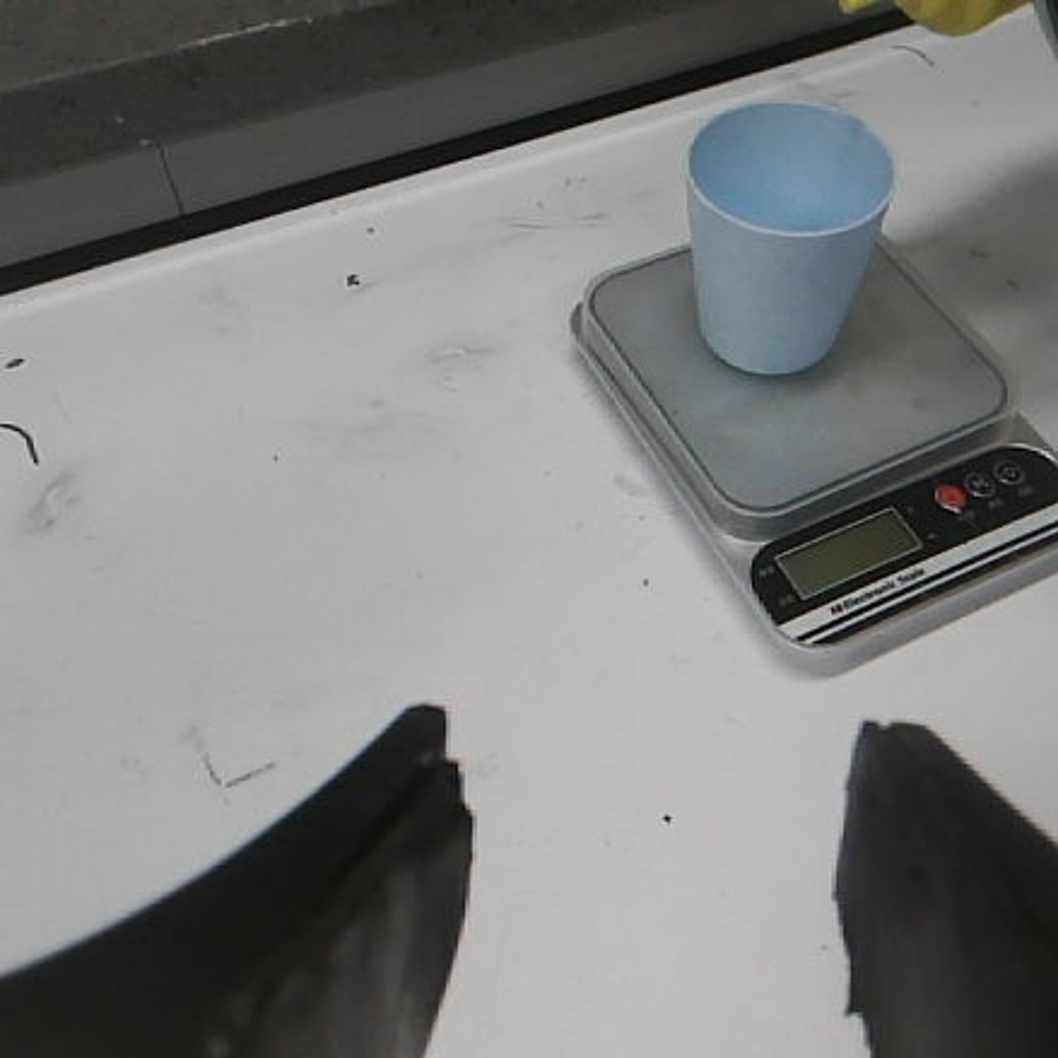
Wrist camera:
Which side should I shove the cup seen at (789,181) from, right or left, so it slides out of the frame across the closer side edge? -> left
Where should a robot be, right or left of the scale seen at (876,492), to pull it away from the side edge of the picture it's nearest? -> left
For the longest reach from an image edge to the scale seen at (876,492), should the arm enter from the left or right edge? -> left
